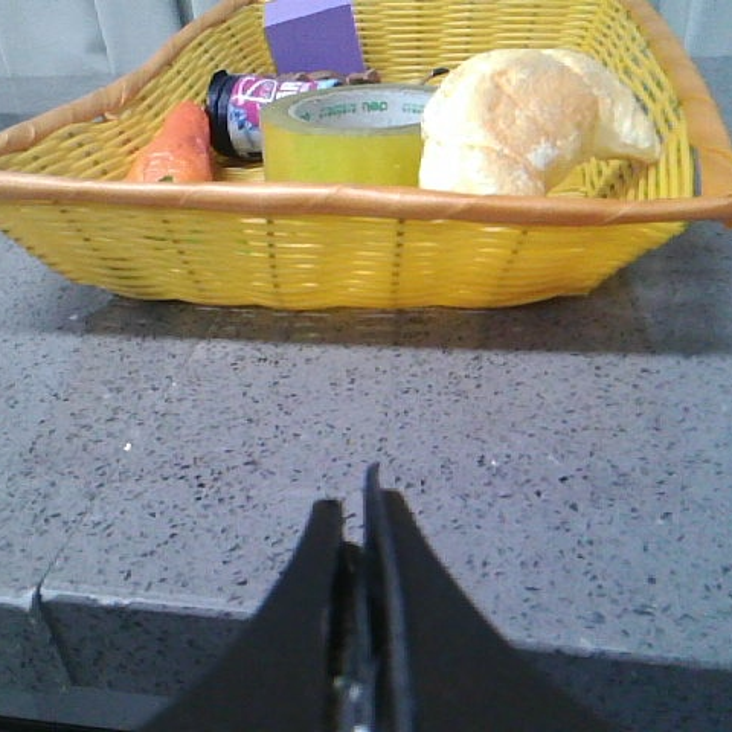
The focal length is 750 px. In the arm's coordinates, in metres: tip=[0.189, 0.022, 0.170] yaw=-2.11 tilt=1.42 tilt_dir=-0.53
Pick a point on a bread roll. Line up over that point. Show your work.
Bread roll: at (519, 115)
Where the gripper would land: below the image
Gap right in the image ≈ 0.062 m
Gap up in the image ≈ 0.200 m
Image right, in the arm's axes = (cos(yaw), sin(yaw)) = (cos(-2.11), sin(-2.11)) = (-0.513, -0.858)
Image up, in the arm's axes = (-sin(yaw), cos(yaw)) = (0.858, -0.513)
Move = gap right × image right + gap up × image up = 0.062 × (-0.513, -0.858) + 0.200 × (0.858, -0.513) = (0.140, -0.156) m
Target = tip + move = (0.189, 0.022) + (0.140, -0.156) = (0.329, -0.134) m
Length of the move = √(0.140² + (-0.156)²) = 0.210 m
Lined up before the move (within 0.02 m)? 0.210 ≥ 0.02, so no
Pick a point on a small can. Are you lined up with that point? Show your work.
Small can: at (237, 95)
Where the gripper would land: below the image
Gap right in the image ≈ -0.070 m
Gap up in the image ≈ 0.375 m
Image right, in the arm's axes = (cos(yaw), sin(yaw)) = (cos(-2.11), sin(-2.11)) = (-0.513, -0.858)
Image up, in the arm's axes = (-sin(yaw), cos(yaw)) = (0.858, -0.513)
Move = gap right × image right + gap up × image up = -0.070 × (-0.513, -0.858) + 0.375 × (0.858, -0.513) = (0.358, -0.132) m
Target = tip + move = (0.189, 0.022) + (0.358, -0.132) = (0.547, -0.110) m
Length of the move = √(0.358² + (-0.132)²) = 0.382 m
Lined up (within 0.02 m)? 0.382 ≥ 0.02, so no
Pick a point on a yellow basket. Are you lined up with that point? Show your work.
Yellow basket: at (237, 240)
Where the gripper would land: below the image
Gap right in the image ≈ -0.045 m
Gap up in the image ≈ 0.175 m
Image right, in the arm's axes = (cos(yaw), sin(yaw)) = (cos(-2.11), sin(-2.11)) = (-0.513, -0.858)
Image up, in the arm's axes = (-sin(yaw), cos(yaw)) = (0.858, -0.513)
Move = gap right × image right + gap up × image up = -0.045 × (-0.513, -0.858) + 0.175 × (0.858, -0.513) = (0.173, -0.051) m
Target = tip + move = (0.189, 0.022) + (0.173, -0.051) = (0.362, -0.029) m
Length of the move = √(0.173² + (-0.051)²) = 0.180 m
Lined up (within 0.02 m)? 0.180 ≥ 0.02, so no
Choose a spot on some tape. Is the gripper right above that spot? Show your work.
Tape: at (345, 133)
Where the gripper would land: below the image
Gap right in the image ≈ -0.004 m
Gap up in the image ≈ 0.242 m
Image right, in the arm's axes = (cos(yaw), sin(yaw)) = (cos(-2.11), sin(-2.11)) = (-0.513, -0.858)
Image up, in the arm's axes = (-sin(yaw), cos(yaw)) = (0.858, -0.513)
Move = gap right × image right + gap up × image up = -0.004 × (-0.513, -0.858) + 0.242 × (0.858, -0.513) = (0.210, -0.121) m
Target = tip + move = (0.189, 0.022) + (0.210, -0.121) = (0.399, -0.099) m
Length of the move = √(0.210² + (-0.121)²) = 0.242 m
Lined up (within 0.02 m)? 0.242 ≥ 0.02, so no
